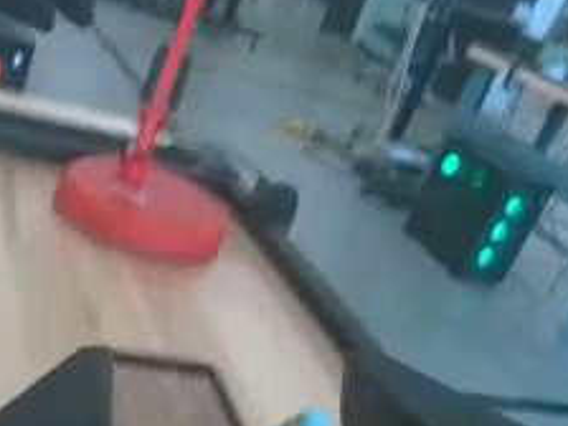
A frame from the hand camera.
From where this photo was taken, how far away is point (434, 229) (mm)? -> The depth is 3867 mm.
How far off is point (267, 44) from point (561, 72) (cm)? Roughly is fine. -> Roughly 193 cm.
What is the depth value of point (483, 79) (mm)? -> The camera is 4060 mm from point (483, 79).
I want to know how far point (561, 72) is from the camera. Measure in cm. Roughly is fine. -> It's 377 cm away.
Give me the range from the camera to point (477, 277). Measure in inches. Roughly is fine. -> It's about 148 in away.
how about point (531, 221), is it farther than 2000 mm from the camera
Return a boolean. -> True
